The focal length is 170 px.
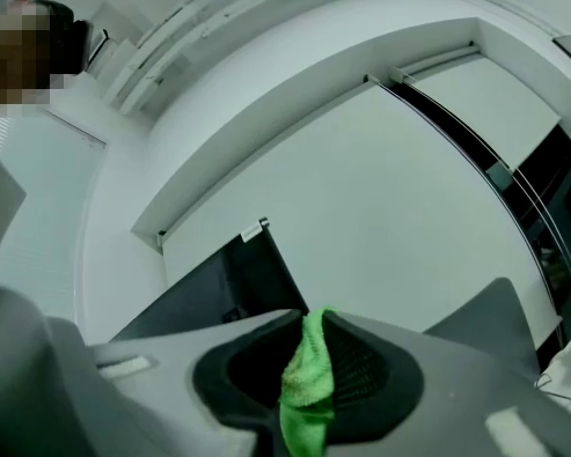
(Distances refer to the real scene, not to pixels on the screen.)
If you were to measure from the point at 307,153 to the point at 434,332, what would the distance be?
0.603m

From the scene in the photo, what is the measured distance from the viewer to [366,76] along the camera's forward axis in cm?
54.8

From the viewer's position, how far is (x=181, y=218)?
838 mm

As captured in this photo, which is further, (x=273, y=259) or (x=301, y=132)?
(x=301, y=132)

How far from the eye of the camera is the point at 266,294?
0.479ft

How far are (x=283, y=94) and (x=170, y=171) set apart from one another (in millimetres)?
561

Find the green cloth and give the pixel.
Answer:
[306,392]

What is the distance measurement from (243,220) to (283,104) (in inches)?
18.35

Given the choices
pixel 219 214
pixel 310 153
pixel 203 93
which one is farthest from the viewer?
pixel 203 93

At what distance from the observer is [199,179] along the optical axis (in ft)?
2.423

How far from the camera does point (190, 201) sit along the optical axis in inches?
32.27

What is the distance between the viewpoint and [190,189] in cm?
76.0

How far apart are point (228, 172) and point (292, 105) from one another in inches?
15.32

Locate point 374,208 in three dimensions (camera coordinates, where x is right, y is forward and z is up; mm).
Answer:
(246, 441, 55)

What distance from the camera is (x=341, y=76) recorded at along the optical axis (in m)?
0.536

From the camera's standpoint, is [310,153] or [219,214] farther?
[219,214]

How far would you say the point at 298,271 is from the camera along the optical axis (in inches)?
19.75

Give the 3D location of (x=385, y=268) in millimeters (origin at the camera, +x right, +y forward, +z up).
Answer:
(251, 395, -106)
